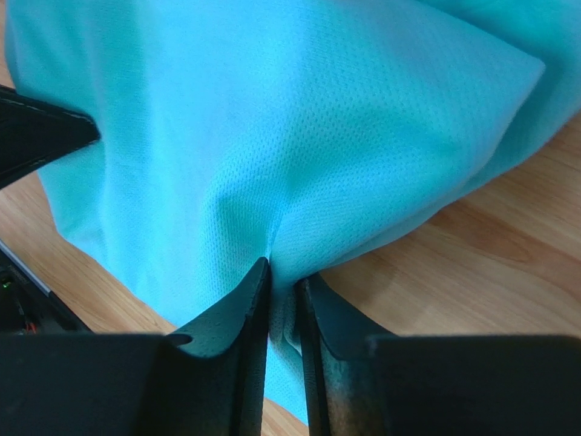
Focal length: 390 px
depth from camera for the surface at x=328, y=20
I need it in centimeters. 11.8 cm
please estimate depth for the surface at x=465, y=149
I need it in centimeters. 10.8 cm
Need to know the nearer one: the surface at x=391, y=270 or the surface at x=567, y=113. the surface at x=567, y=113
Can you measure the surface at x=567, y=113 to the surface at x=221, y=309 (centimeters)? 10.9 cm
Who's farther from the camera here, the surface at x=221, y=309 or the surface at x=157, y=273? the surface at x=157, y=273
